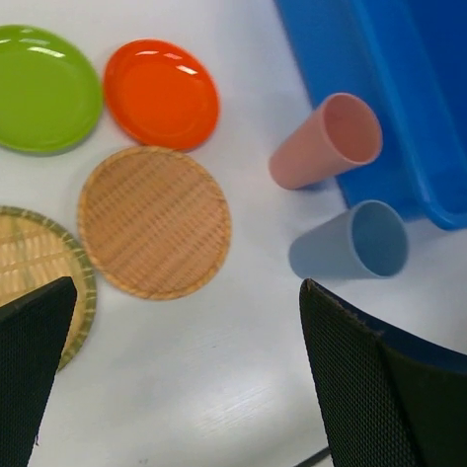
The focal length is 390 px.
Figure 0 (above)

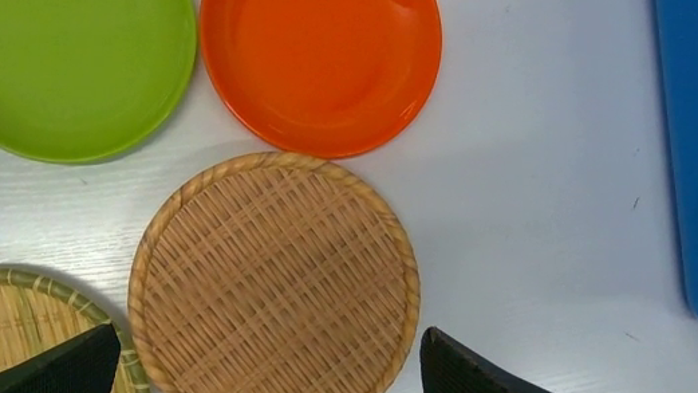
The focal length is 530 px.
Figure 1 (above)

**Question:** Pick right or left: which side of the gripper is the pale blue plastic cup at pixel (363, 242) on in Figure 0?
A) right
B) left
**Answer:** A

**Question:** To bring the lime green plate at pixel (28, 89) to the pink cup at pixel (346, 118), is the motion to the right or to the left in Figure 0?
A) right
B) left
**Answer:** A

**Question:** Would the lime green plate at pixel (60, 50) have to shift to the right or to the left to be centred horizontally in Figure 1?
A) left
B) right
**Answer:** B

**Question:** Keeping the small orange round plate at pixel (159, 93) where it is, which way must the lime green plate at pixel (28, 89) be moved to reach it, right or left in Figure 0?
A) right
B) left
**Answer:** A

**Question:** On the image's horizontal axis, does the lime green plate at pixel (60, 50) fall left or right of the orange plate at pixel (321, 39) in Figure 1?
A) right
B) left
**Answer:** B

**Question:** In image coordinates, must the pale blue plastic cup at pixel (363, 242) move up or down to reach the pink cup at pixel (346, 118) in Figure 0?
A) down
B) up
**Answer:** B

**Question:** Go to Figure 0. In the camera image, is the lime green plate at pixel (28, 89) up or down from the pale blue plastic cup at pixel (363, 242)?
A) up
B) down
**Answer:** A

